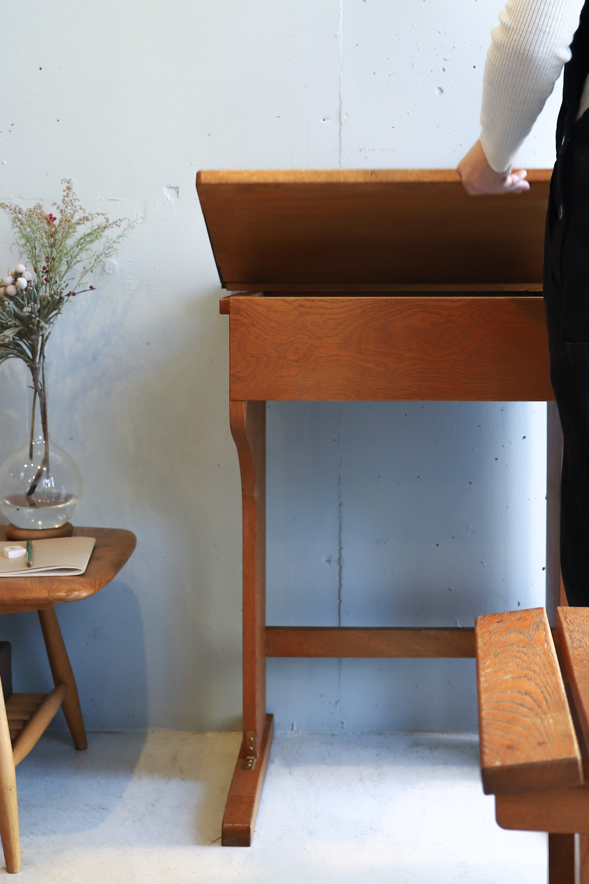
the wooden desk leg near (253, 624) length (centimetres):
63.5
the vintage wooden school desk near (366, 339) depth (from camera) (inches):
55.6
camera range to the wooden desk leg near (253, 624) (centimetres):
159.1
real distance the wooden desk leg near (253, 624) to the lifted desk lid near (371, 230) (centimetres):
58.0
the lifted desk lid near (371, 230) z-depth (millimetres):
1507
